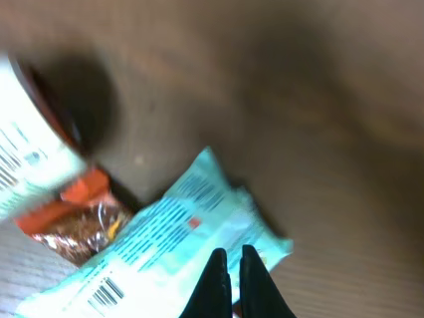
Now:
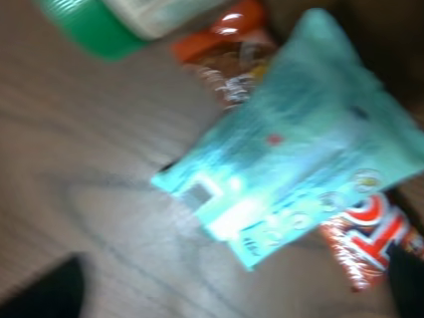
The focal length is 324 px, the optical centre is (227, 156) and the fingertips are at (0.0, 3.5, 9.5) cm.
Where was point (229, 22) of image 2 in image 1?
[79, 191]
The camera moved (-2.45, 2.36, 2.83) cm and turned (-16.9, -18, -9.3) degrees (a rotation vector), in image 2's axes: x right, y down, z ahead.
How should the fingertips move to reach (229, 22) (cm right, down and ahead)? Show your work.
In image 1: (79, 191)
Lens distortion: small
Without the rotation = (79, 191) rotated by (16.9, 18, 9.3) degrees = (192, 80)
Disparity in y = 80 − 22 = 58 px
Pixels from centre = 80 − 156 = -76 px
Depth = (focal length × move down − pixels from centre × move ahead) / disparity = (324 × 2.36 − (-76) × 2.83) / 58 = (764.64 − (-215.08)) / 58 = 979.72 / 58 = 16.9 cm
Right of the camera = (x − centre x) × depth / focal length = (229 − 227) × 16.9 / 324 = 0.1 cm
Down from the camera = (y − centre y) × depth / focal length = (22 − 156) × 16.9 / 324 = -7.0 cm
Offset = (right, down, depth) − fingertips = (0.1, -7.0, 16.9) − (0.0, 3.5, 9.5) = (0.1, -10.5, 7.4) cm
Would closing now pinch that exact spot? no
